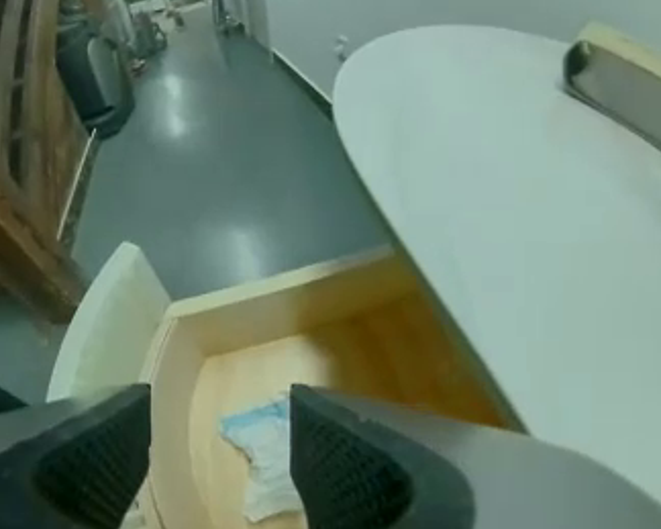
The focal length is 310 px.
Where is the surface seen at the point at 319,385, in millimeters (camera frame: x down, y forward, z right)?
(117, 299, -7)

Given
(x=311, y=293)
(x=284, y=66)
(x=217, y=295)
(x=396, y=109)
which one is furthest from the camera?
(x=284, y=66)

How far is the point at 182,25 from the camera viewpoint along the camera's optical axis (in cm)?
304.8

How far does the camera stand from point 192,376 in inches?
10.72

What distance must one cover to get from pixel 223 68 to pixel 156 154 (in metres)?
1.25

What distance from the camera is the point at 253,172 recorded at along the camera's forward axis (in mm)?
1304

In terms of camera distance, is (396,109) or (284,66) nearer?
(396,109)

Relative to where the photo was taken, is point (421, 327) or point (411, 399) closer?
point (411, 399)

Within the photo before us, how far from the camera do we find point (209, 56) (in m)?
2.29

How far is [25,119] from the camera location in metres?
0.68

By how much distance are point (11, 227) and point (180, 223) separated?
25.85 inches

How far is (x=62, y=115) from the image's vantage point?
945 mm

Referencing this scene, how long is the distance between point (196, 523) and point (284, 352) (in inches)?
6.95

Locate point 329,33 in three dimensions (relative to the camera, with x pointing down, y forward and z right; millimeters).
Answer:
(-1081, 1283, 65)

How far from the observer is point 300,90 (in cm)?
183.4

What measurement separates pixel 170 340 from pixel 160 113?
197.1cm

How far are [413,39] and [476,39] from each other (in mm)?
81

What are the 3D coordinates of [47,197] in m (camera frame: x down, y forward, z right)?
(-0.245, 0.798, -1.020)

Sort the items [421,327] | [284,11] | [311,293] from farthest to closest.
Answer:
[284,11] > [421,327] > [311,293]

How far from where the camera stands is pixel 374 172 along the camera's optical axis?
136 mm

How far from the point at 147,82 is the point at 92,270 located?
1.92m

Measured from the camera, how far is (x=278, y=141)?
1.46 meters
